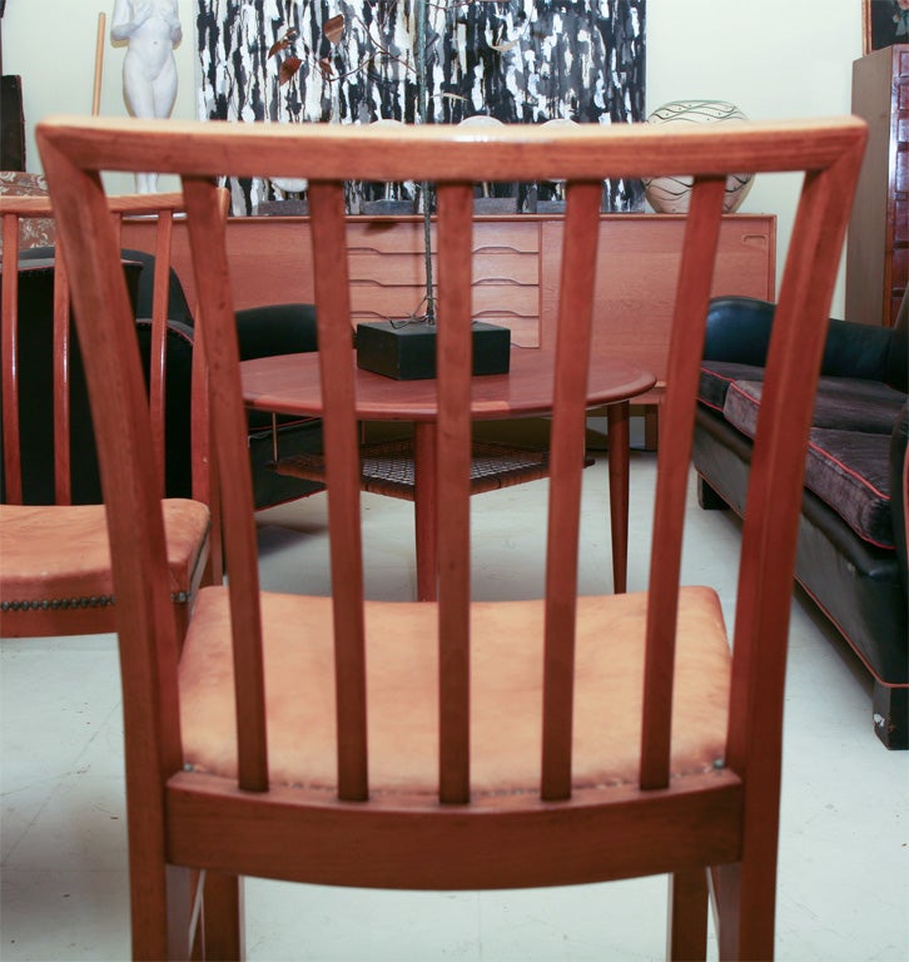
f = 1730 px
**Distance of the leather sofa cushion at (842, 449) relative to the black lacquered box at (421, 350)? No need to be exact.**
About 3 ft.

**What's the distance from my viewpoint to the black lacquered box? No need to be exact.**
About 11 ft.

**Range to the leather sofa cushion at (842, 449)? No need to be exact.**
About 11 ft.

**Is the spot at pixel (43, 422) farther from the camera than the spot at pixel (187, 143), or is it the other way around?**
The spot at pixel (43, 422).

